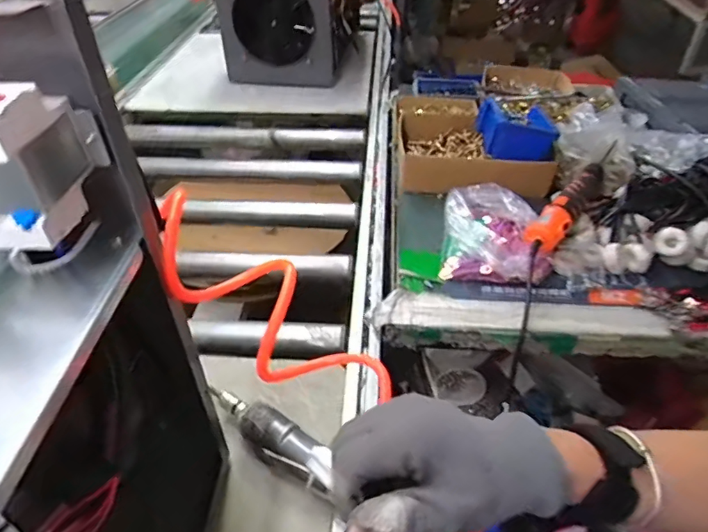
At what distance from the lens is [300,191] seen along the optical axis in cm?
108.7

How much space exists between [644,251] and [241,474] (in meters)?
0.600

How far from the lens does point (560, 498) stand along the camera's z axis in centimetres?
29.3

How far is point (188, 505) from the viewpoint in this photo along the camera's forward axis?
1.615ft

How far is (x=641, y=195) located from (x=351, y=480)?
0.650m

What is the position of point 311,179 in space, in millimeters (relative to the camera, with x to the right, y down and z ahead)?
(-89, -181, 1056)

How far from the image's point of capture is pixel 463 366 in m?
1.013

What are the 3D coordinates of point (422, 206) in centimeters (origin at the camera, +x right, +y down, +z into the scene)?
(11.9, -10.3, 87.6)

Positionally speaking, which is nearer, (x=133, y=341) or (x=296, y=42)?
(x=133, y=341)

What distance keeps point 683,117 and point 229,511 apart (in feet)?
3.372

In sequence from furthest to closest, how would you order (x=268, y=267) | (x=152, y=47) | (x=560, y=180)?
(x=152, y=47)
(x=560, y=180)
(x=268, y=267)

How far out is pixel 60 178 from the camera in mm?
287

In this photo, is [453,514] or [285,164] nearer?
[453,514]

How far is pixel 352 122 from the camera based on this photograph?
1.178 meters

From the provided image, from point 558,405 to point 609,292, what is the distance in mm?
316

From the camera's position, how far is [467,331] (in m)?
0.635

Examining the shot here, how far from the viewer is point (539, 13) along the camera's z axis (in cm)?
218.2

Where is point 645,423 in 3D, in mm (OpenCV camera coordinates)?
(490, 264, 850)

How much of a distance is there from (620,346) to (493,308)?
0.531ft

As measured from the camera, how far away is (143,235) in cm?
32.3

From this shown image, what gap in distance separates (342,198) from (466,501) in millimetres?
990

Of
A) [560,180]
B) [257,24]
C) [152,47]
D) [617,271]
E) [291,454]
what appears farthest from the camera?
[152,47]

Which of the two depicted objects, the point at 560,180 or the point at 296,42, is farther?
the point at 296,42
